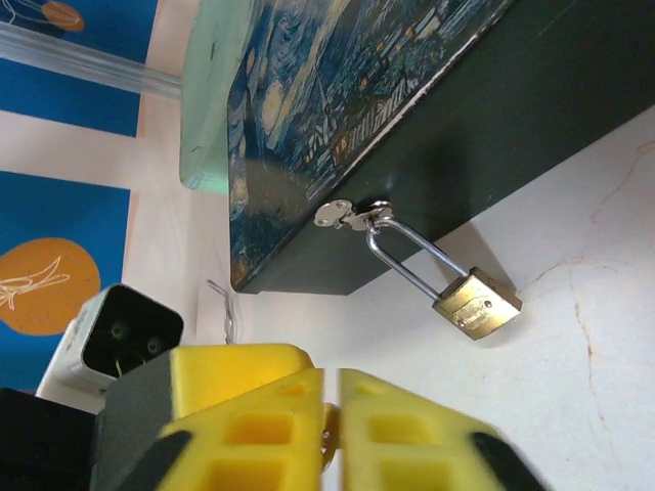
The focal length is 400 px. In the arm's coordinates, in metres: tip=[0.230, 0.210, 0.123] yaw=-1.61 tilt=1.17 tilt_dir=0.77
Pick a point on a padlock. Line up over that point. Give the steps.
Padlock: pixel (478, 303)
Where the gripper would land: (592, 370)
Offset right in the picture: about -0.034 m
Offset up in the picture: about 0.027 m
Picture right, in the arm's axes = (cos(yaw), sin(yaw)) = (cos(-1.61), sin(-1.61)) = (-0.039, -0.999)
Picture up, in the arm's axes = (-sin(yaw), cos(yaw)) = (0.999, -0.039)
Move = offset right * picture right + offset up * picture up = -0.034 * (-0.039, -0.999) + 0.027 * (0.999, -0.039) = (0.028, 0.033) m
Target = tip + move = (0.230, 0.210) + (0.028, 0.033) = (0.258, 0.243) m
Length of the move = sqrt(0.028^2 + 0.033^2) = 0.043 m
Lined up before moving (within 0.02 m)? 0.043 >= 0.02, so no
